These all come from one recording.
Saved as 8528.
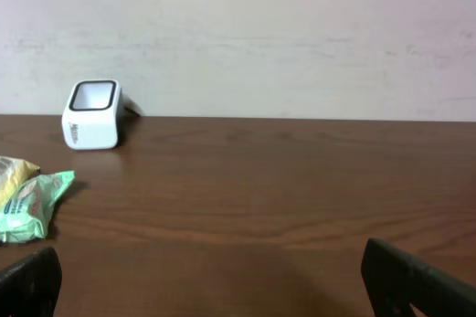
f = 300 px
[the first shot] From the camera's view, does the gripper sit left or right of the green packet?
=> right
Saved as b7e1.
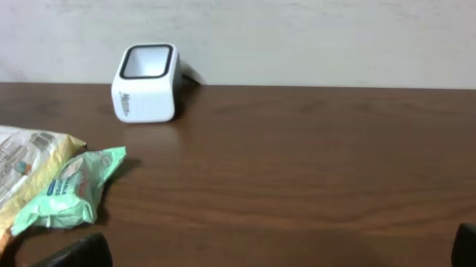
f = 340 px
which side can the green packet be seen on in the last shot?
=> left
